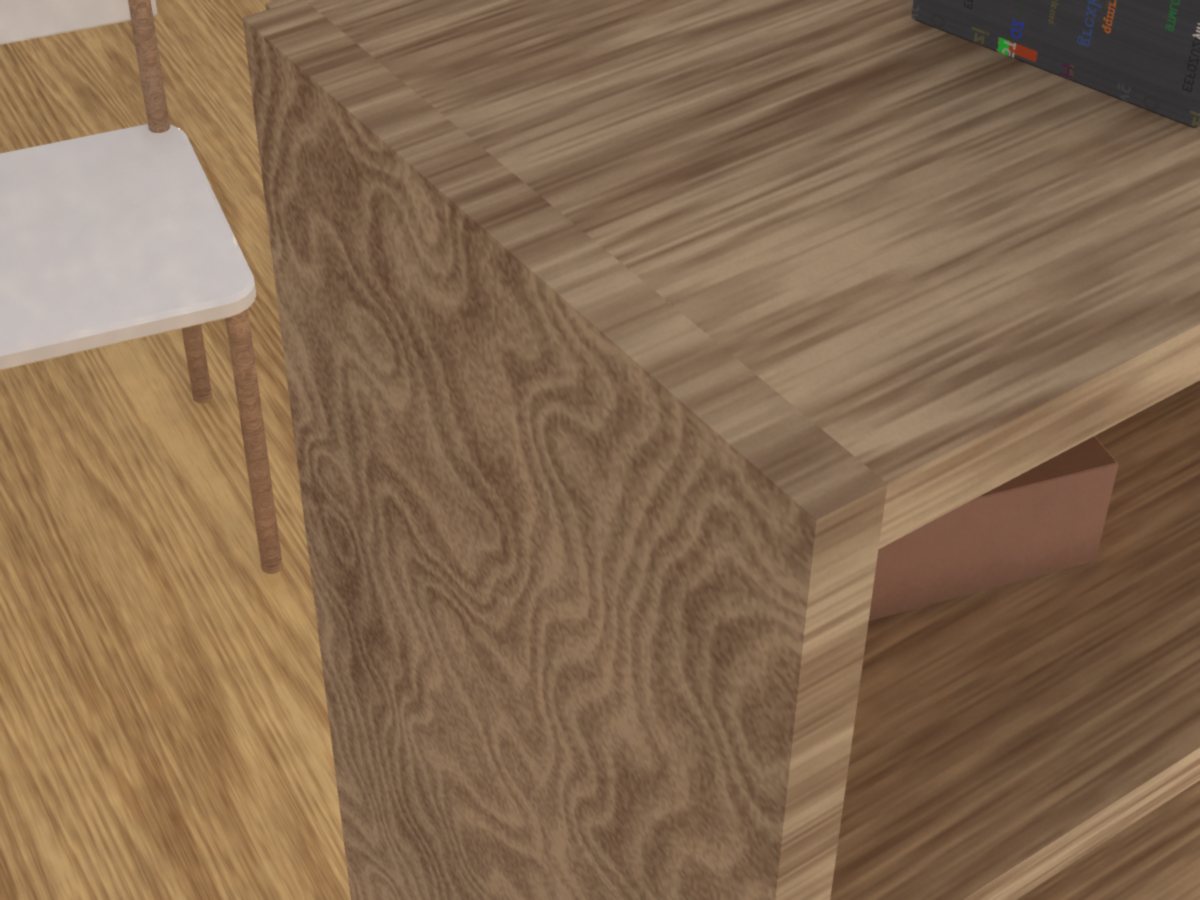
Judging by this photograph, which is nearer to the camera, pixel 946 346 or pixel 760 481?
pixel 760 481

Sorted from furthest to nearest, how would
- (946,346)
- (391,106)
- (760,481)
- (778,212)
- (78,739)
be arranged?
1. (78,739)
2. (391,106)
3. (778,212)
4. (946,346)
5. (760,481)

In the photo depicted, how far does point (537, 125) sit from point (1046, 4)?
0.106 m

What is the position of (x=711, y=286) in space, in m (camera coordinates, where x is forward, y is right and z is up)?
(0.358, 0.020, 0.029)

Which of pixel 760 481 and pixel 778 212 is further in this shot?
pixel 778 212

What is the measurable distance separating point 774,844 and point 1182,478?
216mm

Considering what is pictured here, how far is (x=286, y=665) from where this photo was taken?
2532mm

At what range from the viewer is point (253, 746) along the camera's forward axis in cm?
243.2

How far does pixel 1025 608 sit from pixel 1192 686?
0.044 m

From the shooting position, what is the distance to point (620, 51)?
0.420 metres

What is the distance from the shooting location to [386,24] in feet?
1.403

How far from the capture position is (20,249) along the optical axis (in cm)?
241.8

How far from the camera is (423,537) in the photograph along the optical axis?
45.7 centimetres

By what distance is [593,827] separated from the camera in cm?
43.8

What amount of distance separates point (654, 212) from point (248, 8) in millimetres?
3576

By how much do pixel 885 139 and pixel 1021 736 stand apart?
0.151 m

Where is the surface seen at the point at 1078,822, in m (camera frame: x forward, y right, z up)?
(0.446, 0.107, -0.083)

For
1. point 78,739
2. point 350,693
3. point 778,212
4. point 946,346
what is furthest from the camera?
point 78,739

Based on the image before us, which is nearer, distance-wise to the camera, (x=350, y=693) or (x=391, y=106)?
(x=391, y=106)

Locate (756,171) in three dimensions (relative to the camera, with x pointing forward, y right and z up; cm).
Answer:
(38.6, 3.0, 5.4)

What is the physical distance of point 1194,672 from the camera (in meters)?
0.480

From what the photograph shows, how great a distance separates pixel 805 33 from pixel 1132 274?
0.330 feet

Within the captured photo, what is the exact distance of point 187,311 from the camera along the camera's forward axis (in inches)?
91.95
